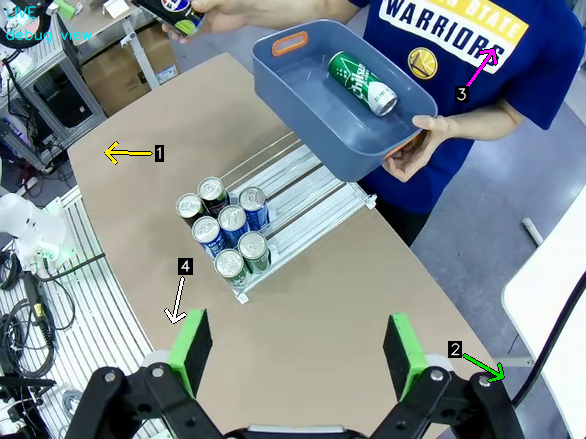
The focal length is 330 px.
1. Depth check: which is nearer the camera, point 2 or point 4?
point 4
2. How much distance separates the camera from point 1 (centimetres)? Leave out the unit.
81.6
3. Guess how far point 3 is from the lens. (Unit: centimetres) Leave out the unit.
41.8
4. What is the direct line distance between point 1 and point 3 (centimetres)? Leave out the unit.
95.2
